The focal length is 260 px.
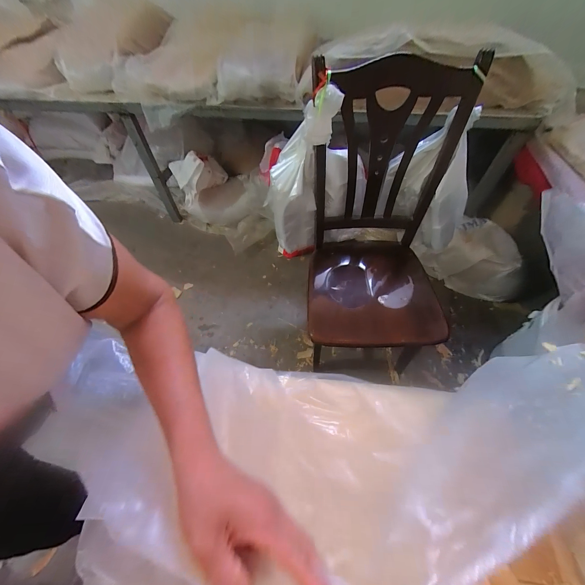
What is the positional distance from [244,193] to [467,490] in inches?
67.62

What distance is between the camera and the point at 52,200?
0.584 ft

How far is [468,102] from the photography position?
603mm

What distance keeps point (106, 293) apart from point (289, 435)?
0.35 m

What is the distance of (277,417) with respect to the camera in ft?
1.50

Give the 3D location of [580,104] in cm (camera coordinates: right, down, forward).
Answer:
(116.2, -76.0, 103.8)

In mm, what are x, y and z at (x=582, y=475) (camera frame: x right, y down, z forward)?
(274, 173, 243)

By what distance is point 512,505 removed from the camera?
0.24 m

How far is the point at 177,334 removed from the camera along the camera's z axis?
0.33 m

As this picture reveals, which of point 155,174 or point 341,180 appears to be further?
point 155,174

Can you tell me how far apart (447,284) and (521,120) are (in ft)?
2.40

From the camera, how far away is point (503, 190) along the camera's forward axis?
3.875 feet

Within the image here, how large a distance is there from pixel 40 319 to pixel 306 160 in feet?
2.44

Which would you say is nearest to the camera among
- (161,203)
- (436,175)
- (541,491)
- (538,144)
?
(541,491)

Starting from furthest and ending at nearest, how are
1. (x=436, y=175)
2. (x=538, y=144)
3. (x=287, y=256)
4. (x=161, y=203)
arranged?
1. (x=161, y=203)
2. (x=287, y=256)
3. (x=538, y=144)
4. (x=436, y=175)

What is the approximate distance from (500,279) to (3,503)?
1.80m

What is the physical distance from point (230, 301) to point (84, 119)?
1970 millimetres

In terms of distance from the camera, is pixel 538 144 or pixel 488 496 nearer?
pixel 488 496

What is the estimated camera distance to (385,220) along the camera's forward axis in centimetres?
90.2

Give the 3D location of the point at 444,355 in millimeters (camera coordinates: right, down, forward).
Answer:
(677, 280, 1148)

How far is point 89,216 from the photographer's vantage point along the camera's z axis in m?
0.23

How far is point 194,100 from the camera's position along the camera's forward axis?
1.10 metres

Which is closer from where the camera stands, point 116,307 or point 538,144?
point 116,307
